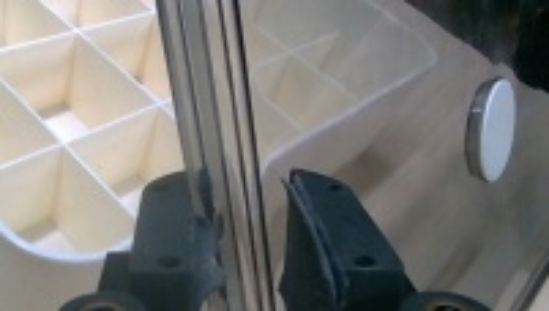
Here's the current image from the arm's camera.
**Question:** If I'm looking through this camera, how far away is the spot at pixel (238, 61)? I need it in centimeters.
**Answer:** 8.2 cm

**Question:** Tell me the distance from the camera to the spot at pixel (214, 53). I need it in centimeters.
**Answer:** 8.0 cm

**Question:** The spot at pixel (165, 85) farther than the spot at pixel (389, 96) by? I need it in centimeters.
**Answer:** 15.1 cm

**Question:** Can you estimate how far the spot at pixel (214, 53) is from the spot at pixel (66, 143)? I need it in centimeters.
**Answer:** 17.4 cm

**Question:** From this vantage point, how far off is the spot at pixel (389, 72)? I need it in centimeters.
**Answer:** 19.9 cm

**Question:** Next: the spot at pixel (484, 203) or the spot at pixel (66, 143), which is closer to the camera?
**Answer:** the spot at pixel (66, 143)

